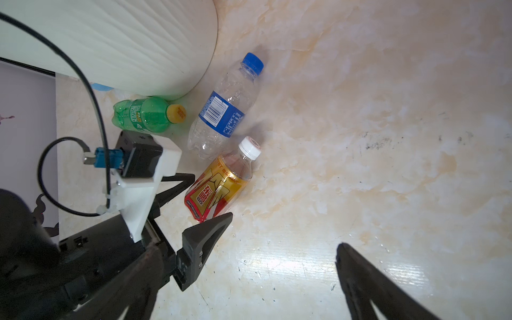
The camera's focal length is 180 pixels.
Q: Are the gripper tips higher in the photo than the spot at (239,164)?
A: No
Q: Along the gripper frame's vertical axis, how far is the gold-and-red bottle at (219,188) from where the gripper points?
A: Down by 6 centimetres
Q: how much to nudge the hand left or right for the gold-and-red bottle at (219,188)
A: Left by 4 centimetres
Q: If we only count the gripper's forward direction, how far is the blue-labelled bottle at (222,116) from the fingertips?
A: Approx. 19 centimetres
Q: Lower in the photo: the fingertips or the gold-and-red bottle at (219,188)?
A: The fingertips
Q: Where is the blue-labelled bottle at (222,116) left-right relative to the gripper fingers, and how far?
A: Left by 3 centimetres
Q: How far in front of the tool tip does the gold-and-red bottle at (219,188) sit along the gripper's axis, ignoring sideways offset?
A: Approx. 14 centimetres
